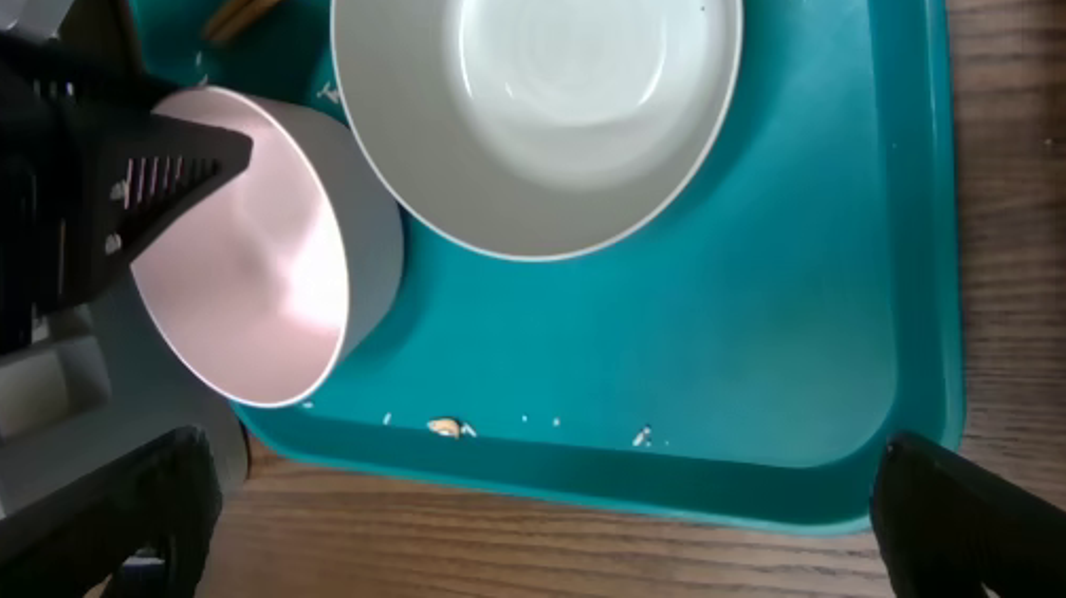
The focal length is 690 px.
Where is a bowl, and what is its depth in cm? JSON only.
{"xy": [267, 273], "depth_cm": 30.0}
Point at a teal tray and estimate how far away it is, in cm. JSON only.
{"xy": [751, 332], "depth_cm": 21.4}
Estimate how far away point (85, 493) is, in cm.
7.2
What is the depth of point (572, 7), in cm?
21.4
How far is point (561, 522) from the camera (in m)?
0.27
